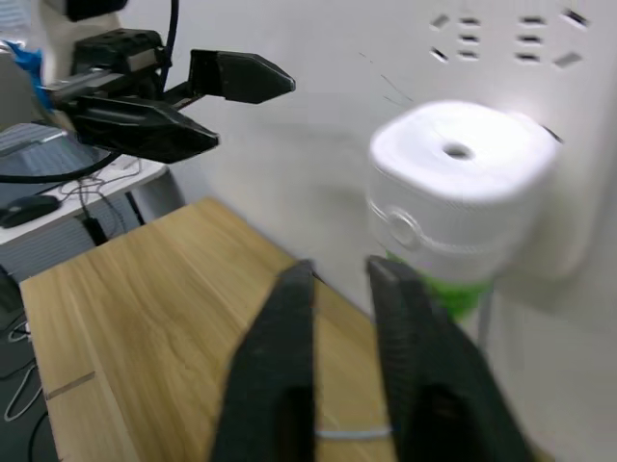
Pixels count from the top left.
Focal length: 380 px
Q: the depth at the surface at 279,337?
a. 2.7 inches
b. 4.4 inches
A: a
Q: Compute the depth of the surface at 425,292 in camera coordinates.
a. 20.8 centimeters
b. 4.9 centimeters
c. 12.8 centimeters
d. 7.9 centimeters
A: d
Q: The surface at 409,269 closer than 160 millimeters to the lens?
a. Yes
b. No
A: a
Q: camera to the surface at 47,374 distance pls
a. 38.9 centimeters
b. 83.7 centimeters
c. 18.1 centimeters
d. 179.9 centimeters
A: a
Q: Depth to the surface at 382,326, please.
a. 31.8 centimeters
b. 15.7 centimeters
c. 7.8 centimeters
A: c
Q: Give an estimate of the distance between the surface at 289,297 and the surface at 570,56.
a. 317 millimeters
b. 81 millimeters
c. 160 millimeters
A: c
